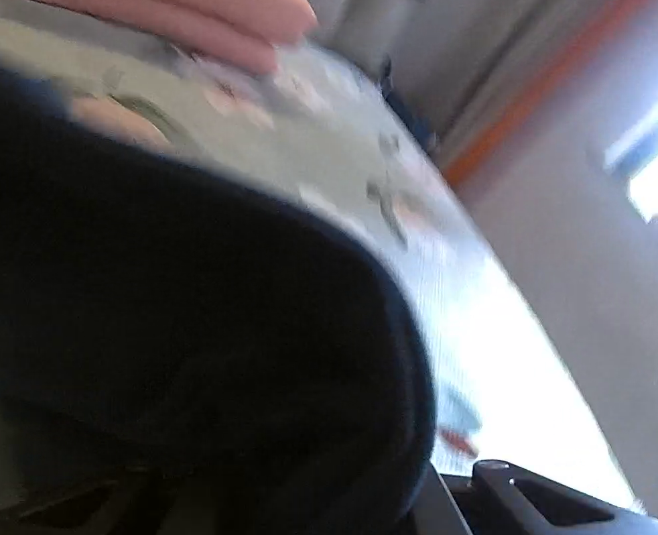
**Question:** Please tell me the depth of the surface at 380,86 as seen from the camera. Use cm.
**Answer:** Roughly 168.9 centimeters from the viewpoint.

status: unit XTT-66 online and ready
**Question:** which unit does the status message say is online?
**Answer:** the unit online is XTT-66.

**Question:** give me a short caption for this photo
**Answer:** a dark shape looms over a pale floral sheet in a sunlit room.

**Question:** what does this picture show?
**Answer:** it's a tilted, blurry close-up of a dark, rounded fabric-like shape in front of a pale floral surface, with folded pink cloth at the top and a wall and bright window on the right.

